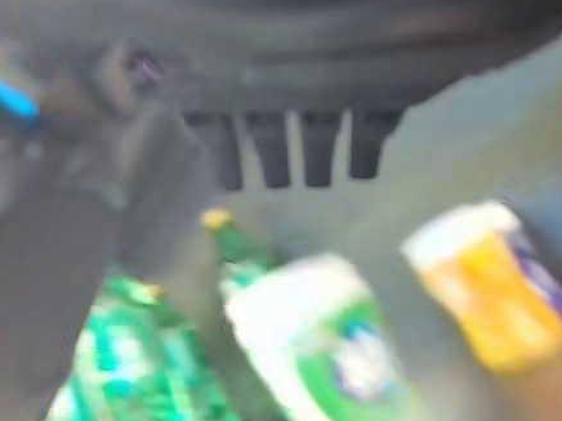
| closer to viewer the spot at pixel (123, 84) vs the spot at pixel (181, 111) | the spot at pixel (181, 111) |
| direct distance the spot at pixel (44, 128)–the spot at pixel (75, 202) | 1.7 centimetres |
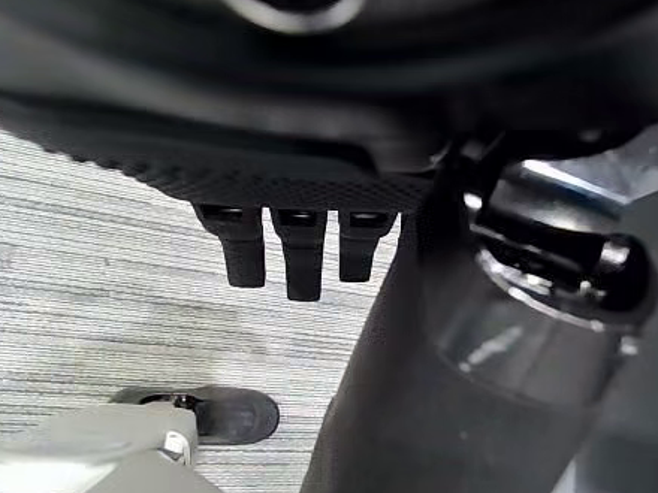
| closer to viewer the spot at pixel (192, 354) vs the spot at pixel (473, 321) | the spot at pixel (473, 321) |
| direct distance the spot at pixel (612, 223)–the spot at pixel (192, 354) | 57.9 centimetres |
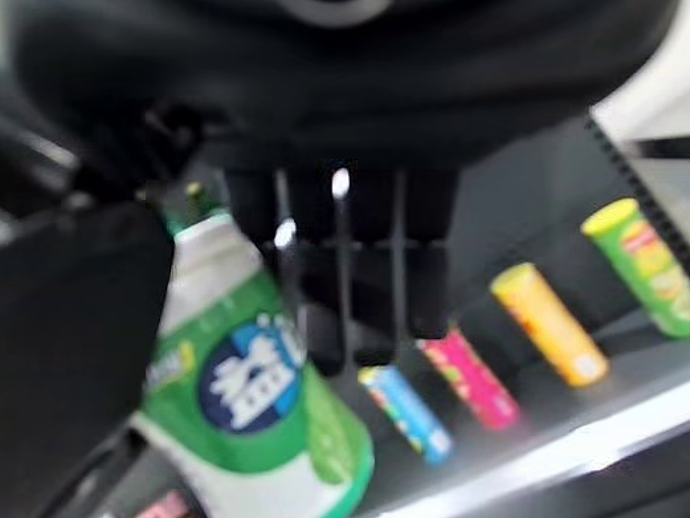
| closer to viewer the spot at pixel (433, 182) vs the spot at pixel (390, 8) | the spot at pixel (390, 8) |
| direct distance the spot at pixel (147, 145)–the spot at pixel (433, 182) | 7.9 centimetres |
